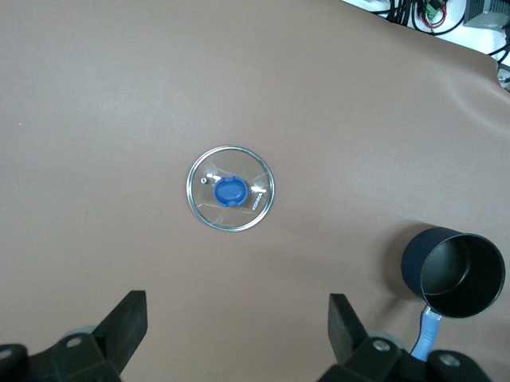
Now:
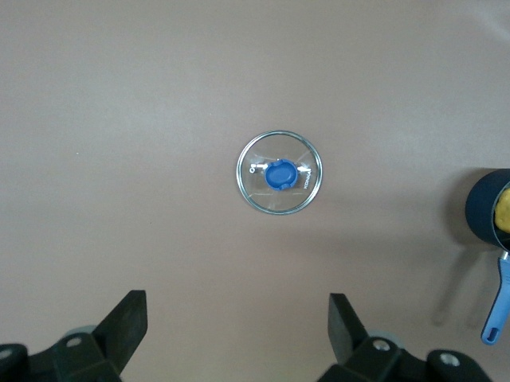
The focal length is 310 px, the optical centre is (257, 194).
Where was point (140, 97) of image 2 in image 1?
[103, 81]
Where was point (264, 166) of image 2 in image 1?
[217, 179]
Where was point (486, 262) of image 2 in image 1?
[411, 313]
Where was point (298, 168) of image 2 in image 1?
[251, 187]
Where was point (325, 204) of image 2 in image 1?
[271, 228]
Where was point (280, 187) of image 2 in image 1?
[227, 203]
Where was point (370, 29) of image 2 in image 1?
[346, 69]
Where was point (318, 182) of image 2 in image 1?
[267, 206]
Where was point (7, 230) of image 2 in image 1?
out of view
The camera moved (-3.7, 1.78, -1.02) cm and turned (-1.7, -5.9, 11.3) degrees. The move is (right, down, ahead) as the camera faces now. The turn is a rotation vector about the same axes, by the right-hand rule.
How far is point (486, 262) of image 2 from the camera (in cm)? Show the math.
Match in image 1: (411, 313)
Lens distortion: small
Corrected for the turn = (411, 313) rotated by (1.7, 5.9, -11.3) degrees = (472, 272)
Shift in x = 472 - 486 = -14 px
Pixels from centre = 472 - 257 = 215 px
Depth = (focal length · move right - pixels from centre · move ahead) / shift = (310 · (-3.7) - 215 · (-1.02)) / (-14) = (-1147 - (-219.3)) / (-14) = -927.7 / (-14) = 66.3 cm
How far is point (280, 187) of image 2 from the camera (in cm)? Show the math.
Match in image 1: (227, 203)
Lens distortion: small
Corrected for the turn = (227, 203) rotated by (1.7, 5.9, -11.3) degrees = (260, 196)
Shift in x = 260 - 280 = -20 px
Pixels from centre = 260 - 257 = 3 px
Depth = (focal length · move right - pixels from centre · move ahead) / shift = (310 · (-3.7) - 3 · (-1.02)) / (-20) = (-1147 - (-3.06)) / (-20) = -1143.94 / (-20) = 57.2 cm
